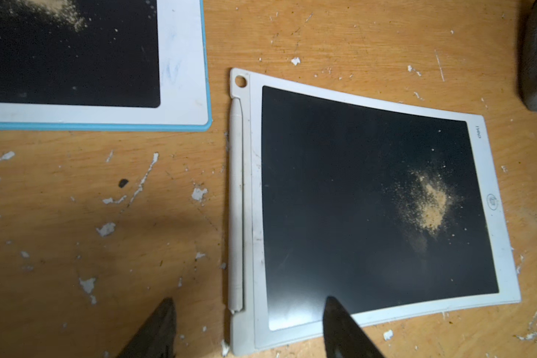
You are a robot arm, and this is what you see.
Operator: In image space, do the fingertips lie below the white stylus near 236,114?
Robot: Yes.
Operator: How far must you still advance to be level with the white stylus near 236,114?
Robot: Still 3.7 in.
